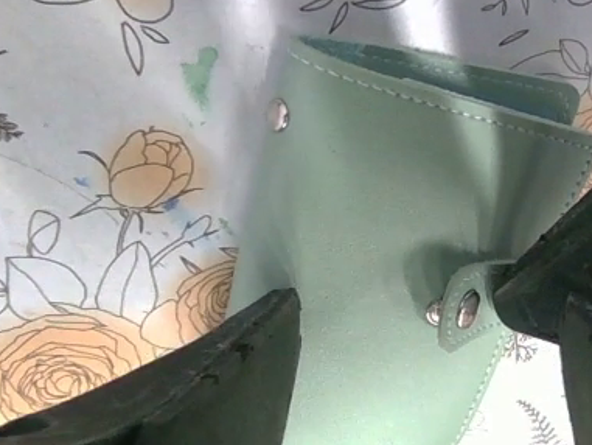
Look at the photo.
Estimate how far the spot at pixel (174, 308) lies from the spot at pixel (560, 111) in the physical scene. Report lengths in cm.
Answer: around 10.6 centimetres
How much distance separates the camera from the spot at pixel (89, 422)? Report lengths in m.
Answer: around 0.082 metres
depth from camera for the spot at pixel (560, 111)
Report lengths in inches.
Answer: around 6.3 inches
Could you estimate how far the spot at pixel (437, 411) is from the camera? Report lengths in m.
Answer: around 0.190 metres
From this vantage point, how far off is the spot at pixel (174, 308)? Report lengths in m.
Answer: around 0.167 metres
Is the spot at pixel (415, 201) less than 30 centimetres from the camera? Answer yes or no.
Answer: yes
